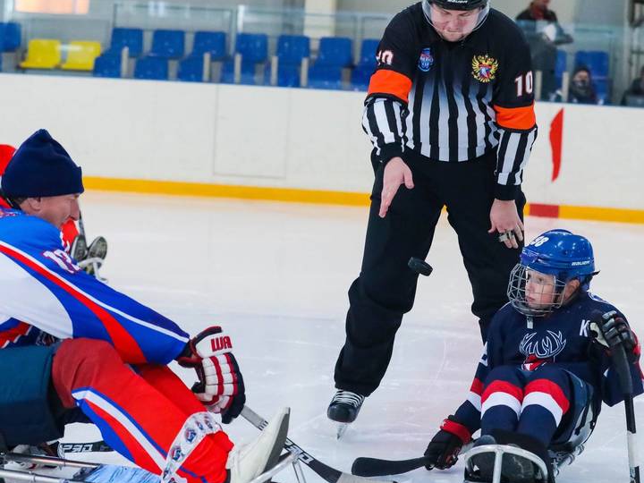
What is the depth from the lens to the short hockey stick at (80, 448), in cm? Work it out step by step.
Edge pixels: (57, 450), (109, 447)
Real size across the view ~ 10.4 cm
Size in the image = sqrt((109 - 57)**2 + (450 - 447)**2) = 52 px
Focal length ~ 2320 px
Distance from the camera = focal length * real size / size in the image = 2320 * 10.4 / 52 = 464.0 cm
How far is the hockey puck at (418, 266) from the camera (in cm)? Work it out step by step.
Edge pixels: (407, 263), (432, 271)
Real size across the view ~ 6.1 cm
Size in the image = sqrt((432 - 407)**2 + (271 - 263)**2) = 26 px
Distance from the camera = focal length * real size / size in the image = 2320 * 6.1 / 26 = 544.3 cm
